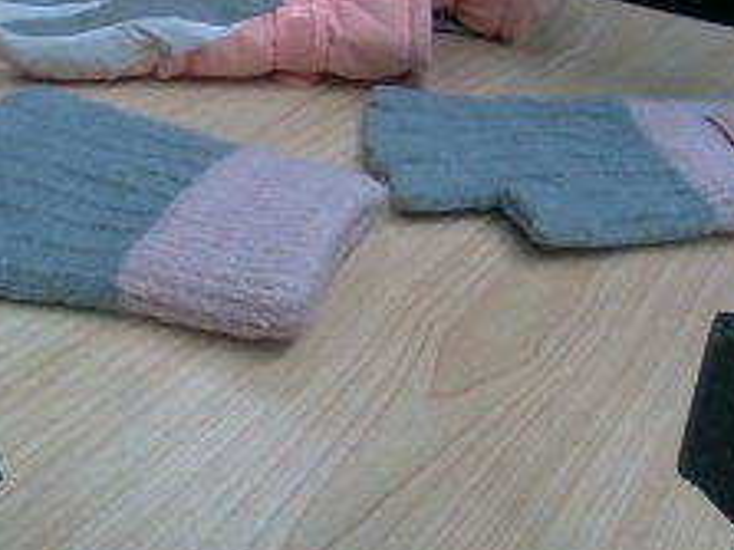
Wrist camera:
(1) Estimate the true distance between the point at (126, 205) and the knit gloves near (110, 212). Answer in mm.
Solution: 5
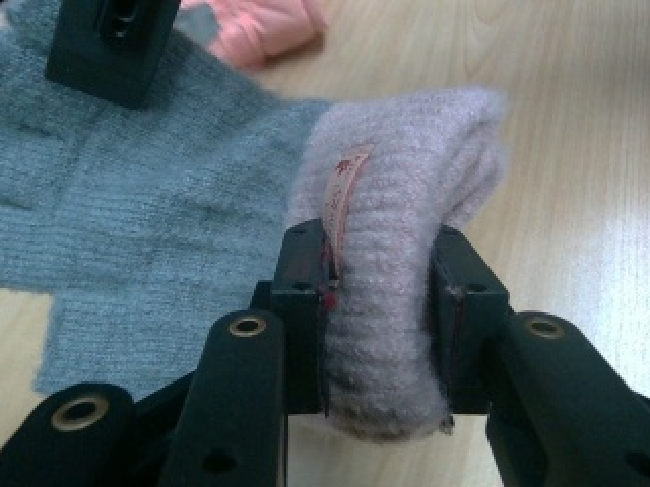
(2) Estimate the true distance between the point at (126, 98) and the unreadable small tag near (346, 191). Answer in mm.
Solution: 54
